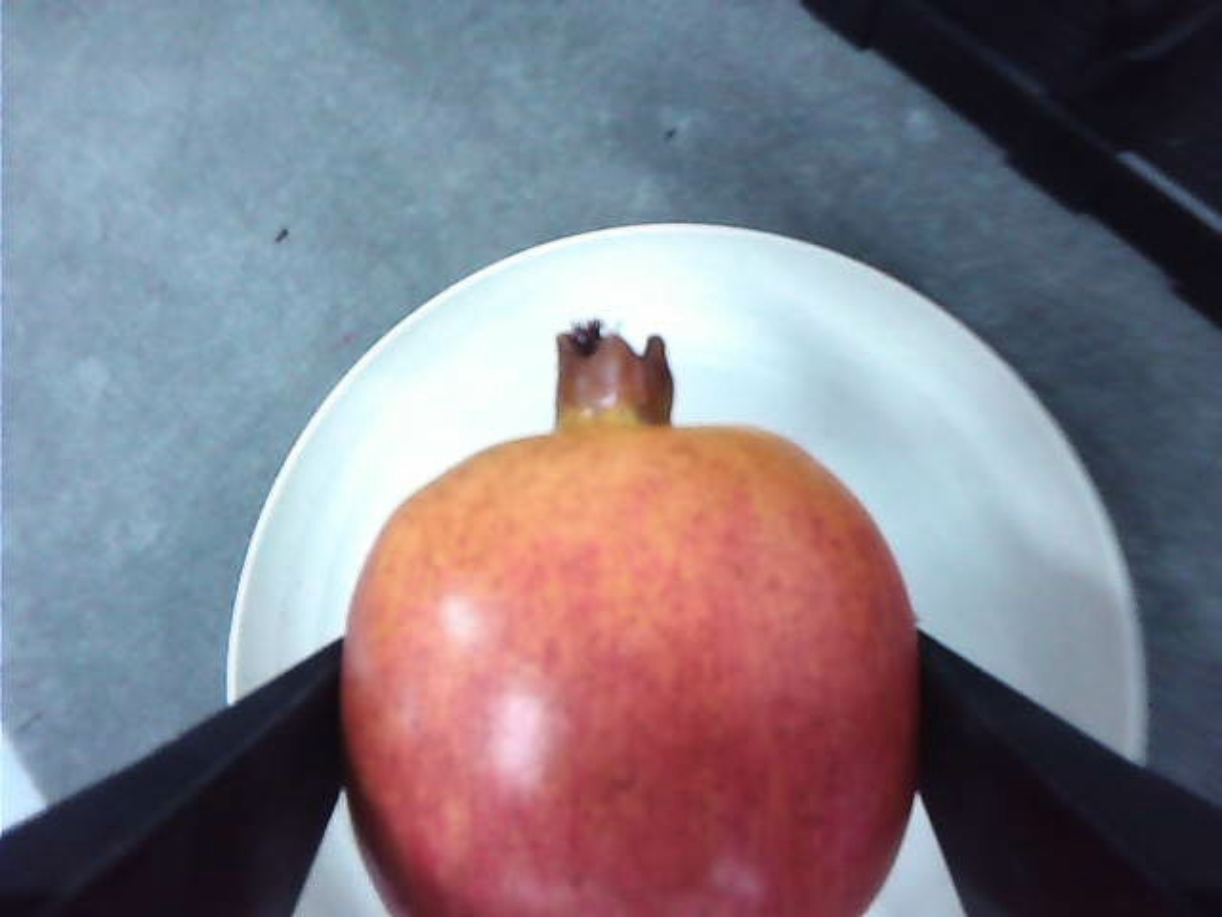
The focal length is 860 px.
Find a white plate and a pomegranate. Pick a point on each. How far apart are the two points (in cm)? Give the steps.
White plate: at (799, 342), depth ≈ 21.1 cm
Pomegranate: at (631, 648), depth ≈ 8.3 cm
Gap across the image ≈ 6.2 cm
Depth gap = 21.1 - 8.3 = 12.8 cm
Distance = √(gap across the image² + depth gap²) = √(6.2² + 12.8²) = 14.2 cm
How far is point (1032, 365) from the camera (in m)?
0.214
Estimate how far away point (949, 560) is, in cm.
19.5
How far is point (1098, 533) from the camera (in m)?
0.177
